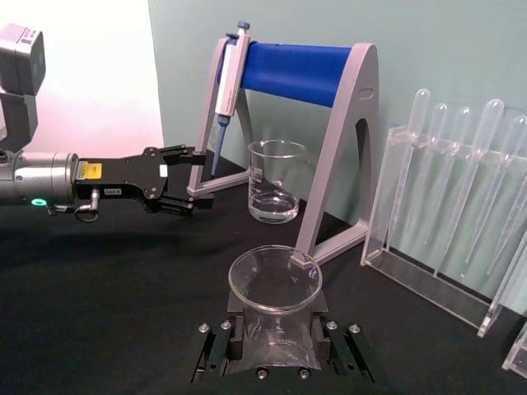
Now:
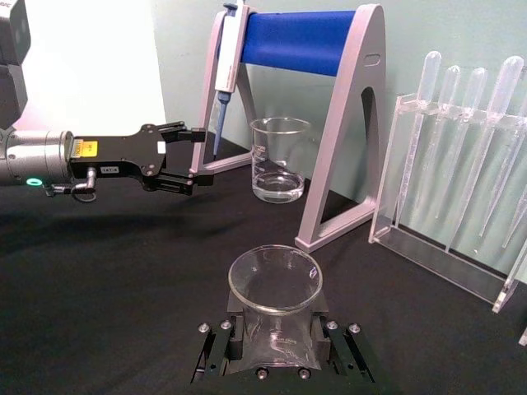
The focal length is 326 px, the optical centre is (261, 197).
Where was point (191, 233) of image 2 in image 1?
[188, 252]
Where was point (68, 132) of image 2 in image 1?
[74, 155]
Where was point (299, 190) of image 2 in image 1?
[294, 211]
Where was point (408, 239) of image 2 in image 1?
[398, 263]
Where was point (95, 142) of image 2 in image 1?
[99, 164]
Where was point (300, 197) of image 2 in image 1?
[295, 218]
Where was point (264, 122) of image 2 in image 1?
[261, 144]
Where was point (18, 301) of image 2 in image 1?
[17, 319]
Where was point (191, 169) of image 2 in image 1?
[189, 189]
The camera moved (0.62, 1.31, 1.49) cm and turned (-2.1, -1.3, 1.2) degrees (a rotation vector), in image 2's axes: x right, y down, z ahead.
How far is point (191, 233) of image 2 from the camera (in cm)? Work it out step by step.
Same point in image 1: (188, 252)
Lens distortion: small
Without the rotation = (188, 252) rotated by (2.1, 1.3, -1.2) degrees = (197, 241)
Parallax in y = 241 - 233 = 8 px, too small to triangulate
Depth by eye: about 43.7 cm
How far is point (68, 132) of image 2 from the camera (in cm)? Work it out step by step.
Same point in image 1: (74, 155)
Lens distortion: small
Without the rotation = (74, 155) rotated by (2.1, 1.3, -1.2) degrees = (82, 147)
Parallax in y = 147 - 132 = 15 px
Pixels from centre = 147 - 197 = -50 px
Depth = (focal length * move down - pixels from centre * move ahead) / parallax = (326 * 1.31 - (-50) * 1.49) / 15 = (427.06 - (-74.5)) / 15 = 501.56 / 15 = 33.4 cm
